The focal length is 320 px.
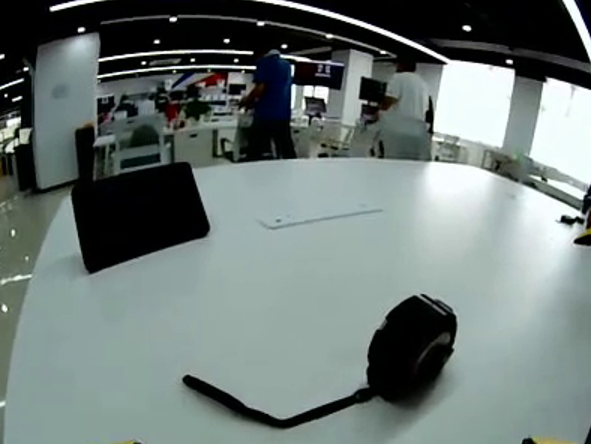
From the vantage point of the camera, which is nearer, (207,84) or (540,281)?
(540,281)

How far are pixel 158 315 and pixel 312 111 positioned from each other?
409.9 centimetres

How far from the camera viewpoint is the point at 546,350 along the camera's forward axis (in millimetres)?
294

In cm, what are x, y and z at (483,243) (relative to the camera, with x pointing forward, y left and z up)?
(61.3, -41.0, -3.3)

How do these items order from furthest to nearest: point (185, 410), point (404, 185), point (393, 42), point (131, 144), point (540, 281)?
point (393, 42), point (131, 144), point (404, 185), point (540, 281), point (185, 410)

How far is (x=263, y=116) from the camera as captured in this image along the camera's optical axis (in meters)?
3.029

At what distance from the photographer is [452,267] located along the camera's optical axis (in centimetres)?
49.0

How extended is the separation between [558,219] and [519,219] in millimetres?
343

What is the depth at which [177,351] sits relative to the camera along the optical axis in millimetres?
294

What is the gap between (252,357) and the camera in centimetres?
29.3

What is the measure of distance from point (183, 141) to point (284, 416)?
3.208 meters

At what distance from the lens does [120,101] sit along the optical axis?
17.984ft

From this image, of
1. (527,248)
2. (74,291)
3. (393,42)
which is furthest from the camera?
(393,42)

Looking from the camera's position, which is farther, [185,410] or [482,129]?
[482,129]

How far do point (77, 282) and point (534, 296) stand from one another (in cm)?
74.5

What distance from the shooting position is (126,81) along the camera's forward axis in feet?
18.180

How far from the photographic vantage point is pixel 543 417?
0.200 metres

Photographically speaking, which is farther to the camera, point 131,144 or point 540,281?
point 131,144

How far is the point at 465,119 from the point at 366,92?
2.494m

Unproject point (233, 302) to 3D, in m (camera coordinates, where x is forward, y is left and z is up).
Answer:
(0.378, 0.078, -0.095)

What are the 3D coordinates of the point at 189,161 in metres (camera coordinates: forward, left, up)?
(3.154, 1.097, 0.658)

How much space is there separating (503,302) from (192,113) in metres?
3.683

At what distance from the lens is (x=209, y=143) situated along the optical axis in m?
3.230
